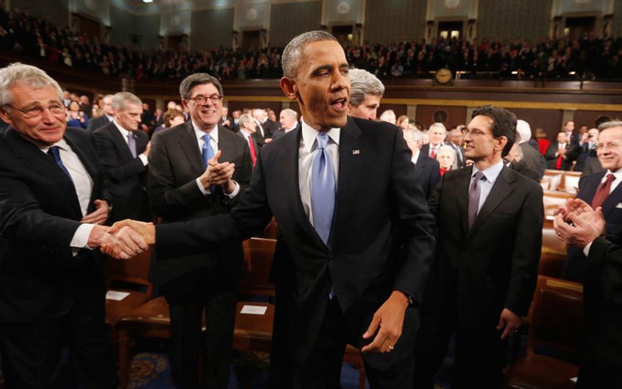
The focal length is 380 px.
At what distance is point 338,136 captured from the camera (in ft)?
4.37

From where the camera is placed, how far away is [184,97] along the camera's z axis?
2.09 meters

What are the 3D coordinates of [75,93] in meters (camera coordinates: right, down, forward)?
(-8.40, -3.60, 13.32)

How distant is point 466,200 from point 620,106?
12339mm

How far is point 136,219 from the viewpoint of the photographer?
3.63m

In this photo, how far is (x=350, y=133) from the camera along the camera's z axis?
1329 mm

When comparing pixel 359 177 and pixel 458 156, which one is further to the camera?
pixel 458 156

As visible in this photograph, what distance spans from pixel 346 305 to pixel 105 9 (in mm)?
24064

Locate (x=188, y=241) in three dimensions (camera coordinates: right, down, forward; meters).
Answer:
(-0.47, 0.18, 1.43)

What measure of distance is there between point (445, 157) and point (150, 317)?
2.86 metres

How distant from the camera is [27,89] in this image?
153 cm

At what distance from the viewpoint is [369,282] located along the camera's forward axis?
1304mm

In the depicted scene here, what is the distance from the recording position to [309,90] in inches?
49.7

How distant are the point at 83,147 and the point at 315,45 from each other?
1.32 meters

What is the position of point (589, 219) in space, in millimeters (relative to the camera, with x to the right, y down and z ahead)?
(1268, 112, 1745)

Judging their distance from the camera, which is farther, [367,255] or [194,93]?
[194,93]

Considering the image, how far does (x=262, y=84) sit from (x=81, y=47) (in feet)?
24.4

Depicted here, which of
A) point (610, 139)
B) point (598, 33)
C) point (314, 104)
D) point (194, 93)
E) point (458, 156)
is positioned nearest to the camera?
point (314, 104)

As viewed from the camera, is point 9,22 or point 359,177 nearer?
point 359,177

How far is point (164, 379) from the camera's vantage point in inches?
97.6

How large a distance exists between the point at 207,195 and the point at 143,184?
2.08m

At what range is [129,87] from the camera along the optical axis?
1637 cm

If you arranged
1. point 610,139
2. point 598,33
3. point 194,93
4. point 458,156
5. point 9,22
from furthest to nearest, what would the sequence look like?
point 598,33 > point 9,22 > point 458,156 > point 610,139 > point 194,93
